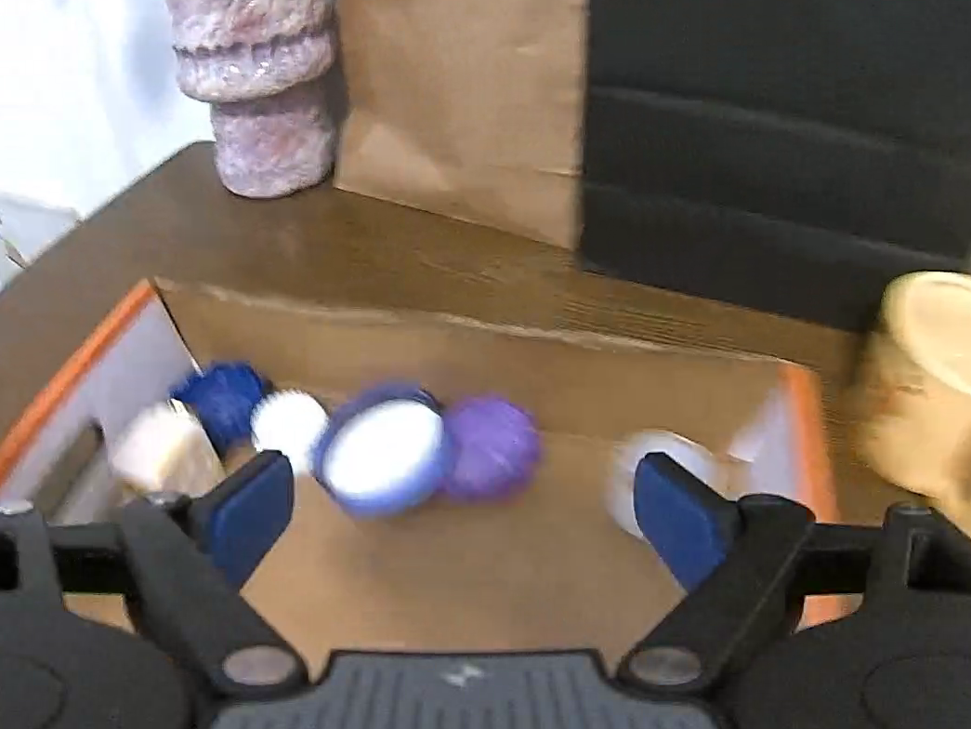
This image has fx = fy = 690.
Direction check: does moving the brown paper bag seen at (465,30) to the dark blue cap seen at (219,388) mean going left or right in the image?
left

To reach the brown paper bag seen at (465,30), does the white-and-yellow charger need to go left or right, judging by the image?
right

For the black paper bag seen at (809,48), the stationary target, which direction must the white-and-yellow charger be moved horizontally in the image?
right

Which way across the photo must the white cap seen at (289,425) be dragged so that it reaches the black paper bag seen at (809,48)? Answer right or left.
right

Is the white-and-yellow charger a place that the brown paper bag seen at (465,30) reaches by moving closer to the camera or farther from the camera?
closer

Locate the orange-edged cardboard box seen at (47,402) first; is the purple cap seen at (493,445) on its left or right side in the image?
right

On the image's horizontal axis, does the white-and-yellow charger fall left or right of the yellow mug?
left

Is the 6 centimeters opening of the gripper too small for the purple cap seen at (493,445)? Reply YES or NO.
NO

